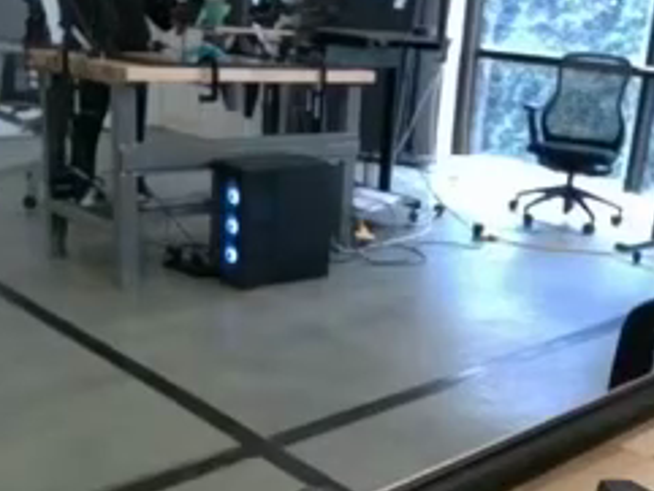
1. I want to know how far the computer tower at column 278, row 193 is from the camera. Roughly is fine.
Roughly 11 feet from the viewpoint.
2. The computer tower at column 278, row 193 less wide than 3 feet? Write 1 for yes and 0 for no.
1
